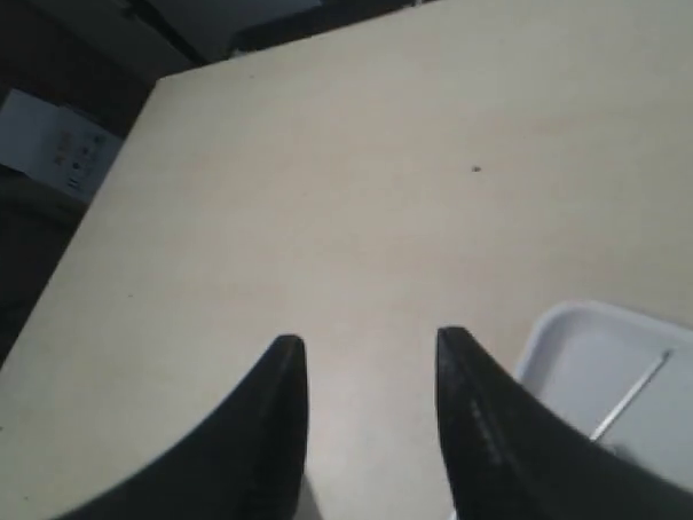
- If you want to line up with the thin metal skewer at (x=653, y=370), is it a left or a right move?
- right
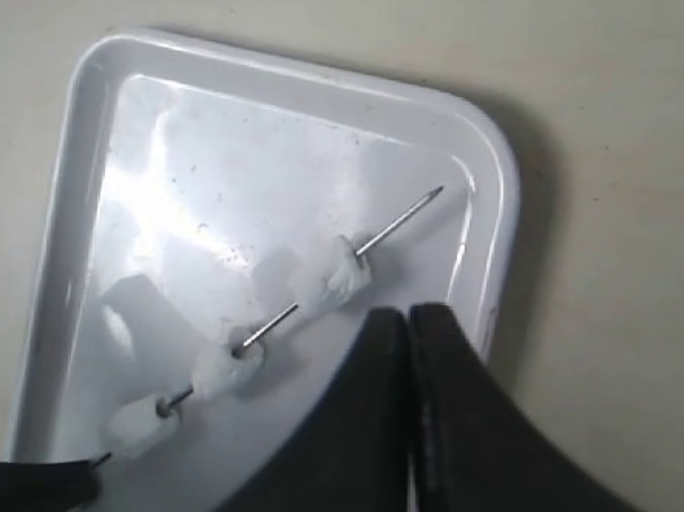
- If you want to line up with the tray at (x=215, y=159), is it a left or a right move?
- left
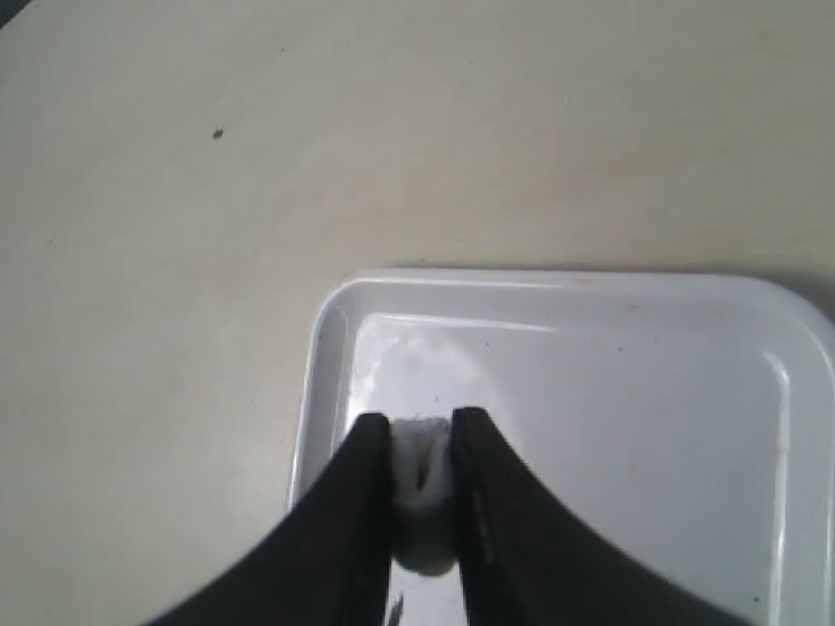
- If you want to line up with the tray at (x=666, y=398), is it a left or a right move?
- right
